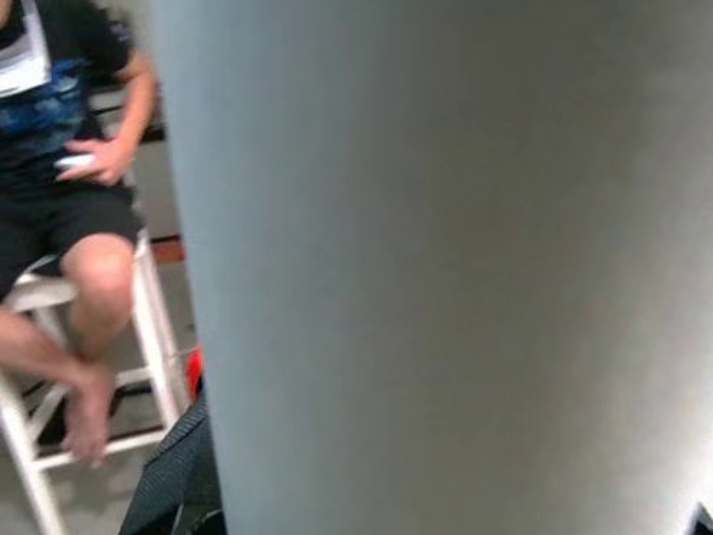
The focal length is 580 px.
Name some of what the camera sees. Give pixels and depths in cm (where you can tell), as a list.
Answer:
- person (19,147)
- leg (449,278): 4.3 cm
- white stool (13,416)

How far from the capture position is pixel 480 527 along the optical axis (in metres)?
0.05

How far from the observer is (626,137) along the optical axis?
39 mm

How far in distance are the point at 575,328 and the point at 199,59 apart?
3.5 centimetres

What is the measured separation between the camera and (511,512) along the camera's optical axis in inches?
2.04

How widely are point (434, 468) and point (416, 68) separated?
33mm

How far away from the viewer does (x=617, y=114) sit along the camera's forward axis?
39mm

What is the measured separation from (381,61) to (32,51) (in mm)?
1340

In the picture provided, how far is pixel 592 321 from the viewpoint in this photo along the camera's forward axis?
0.143 feet

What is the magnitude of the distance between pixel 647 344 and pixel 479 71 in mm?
25

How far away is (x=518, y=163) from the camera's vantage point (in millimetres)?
39

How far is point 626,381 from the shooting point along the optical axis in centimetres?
4.6

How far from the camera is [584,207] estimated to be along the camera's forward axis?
0.133ft

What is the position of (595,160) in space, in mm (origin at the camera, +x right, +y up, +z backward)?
(16, 7, -39)

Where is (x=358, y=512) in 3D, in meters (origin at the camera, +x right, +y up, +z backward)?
(0.000, -0.023, -0.053)
